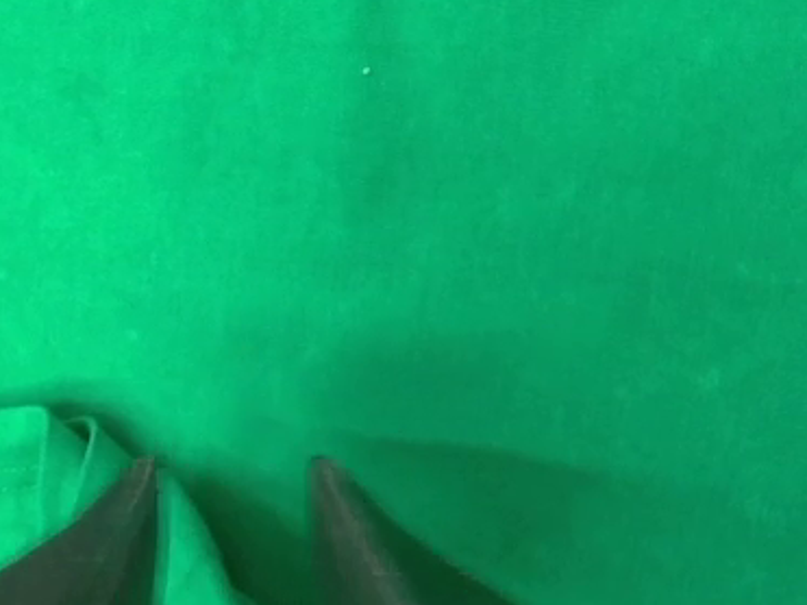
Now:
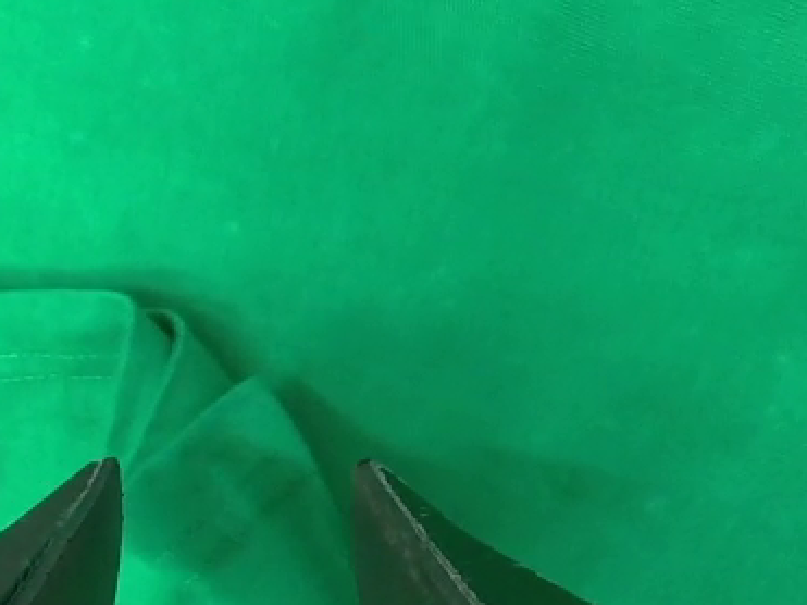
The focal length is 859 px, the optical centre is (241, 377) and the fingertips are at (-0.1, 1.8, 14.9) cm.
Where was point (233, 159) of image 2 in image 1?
[124, 276]
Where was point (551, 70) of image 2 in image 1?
[365, 157]
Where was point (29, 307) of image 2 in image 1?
out of view
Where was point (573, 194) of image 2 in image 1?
[409, 263]
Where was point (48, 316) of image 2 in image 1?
out of view
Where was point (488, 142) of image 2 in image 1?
[326, 228]
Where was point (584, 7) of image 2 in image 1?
[380, 98]
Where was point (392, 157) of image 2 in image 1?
[251, 254]
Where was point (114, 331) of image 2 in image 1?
[38, 442]
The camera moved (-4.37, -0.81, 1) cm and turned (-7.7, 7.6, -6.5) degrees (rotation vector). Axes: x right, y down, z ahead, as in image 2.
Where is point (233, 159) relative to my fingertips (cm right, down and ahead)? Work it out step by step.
Same point in image 1: (124, 276)
Lens distortion: small
Corrected for the turn = (124, 276) rotated by (7.7, -7.6, 6.5) degrees = (20, 132)
Shift in x = 20 − 233 = -213 px
Pixels from centre = 20 − 241 = -221 px
Depth = (focal length × move right − pixels from centre × move ahead) / shift = (859 × (-4.37) − (-221) × 1) / (-213) = (-3753.83 − (-221)) / (-213) = -3532.83 / (-213) = 16.6 cm
Right of the camera = (x − centre x) × depth / focal length = (233 − 241) × 16.6 / 859 = -0.2 cm
Down from the camera = (y − centre y) × depth / focal length = (159 − 377) × 16.6 / 859 = -4.2 cm
From the fingertips = (right, down, depth) − fingertips = (-0.2, -4.2, 16.6) − (-0.1, 1.8, 14.9) = (-0.1, -6.0, 1.7) cm
Between the fingers? no
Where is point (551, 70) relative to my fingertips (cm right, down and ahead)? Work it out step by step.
Same point in image 1: (365, 157)
Lens distortion: small
Corrected for the turn = (365, 157) rotated by (7.7, -7.6, 6.5) degrees = (285, 42)
Shift in x = 285 − 551 = -266 px
Pixels from centre = 285 − 241 = 44 px
Depth = (focal length × move right − pixels from centre × move ahead) / shift = (859 × (-4.37) − 44 × 1) / (-266) = (-3753.83 − 44) / (-266) = -3797.83 / (-266) = 14.3 cm
Right of the camera = (x − centre x) × depth / focal length = (551 − 241) × 14.3 / 859 = 5.2 cm
Down from the camera = (y − centre y) × depth / focal length = (70 − 377) × 14.3 / 859 = -5.1 cm
From the fingertips = (right, down, depth) − fingertips = (5.2, -5.1, 14.3) − (-0.1, 1.8, 14.9) = (5.3, -6.9, -0.6) cm
Between the fingers? no
